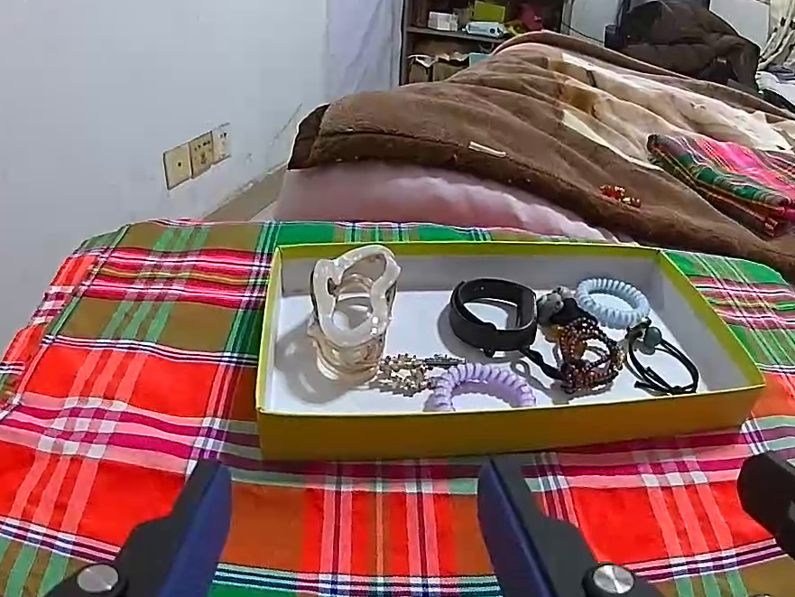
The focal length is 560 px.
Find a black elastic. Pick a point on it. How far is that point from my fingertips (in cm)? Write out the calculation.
Where the fingertips would meet: pixel (350, 471), depth ≈ 13.1 cm
Black elastic: pixel (467, 327), depth ≈ 31.6 cm
Ahead = object depth − fingertip depth = 31.6 − 13.1 = 18.5 cm
Right of the fingertips ≈ 6.7 cm
Down from the fingertips ≈ -3.5 cm
Total distance = √(ahead² + right² + down²) = √(18.5² + 6.7² + (-3.5)²) = 20.0 cm
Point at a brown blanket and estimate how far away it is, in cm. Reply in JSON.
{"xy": [493, 123], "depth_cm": 62.3}
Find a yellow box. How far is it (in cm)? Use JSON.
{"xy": [307, 416], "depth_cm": 23.7}
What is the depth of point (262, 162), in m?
1.542
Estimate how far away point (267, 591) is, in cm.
20.3
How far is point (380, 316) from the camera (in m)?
0.290
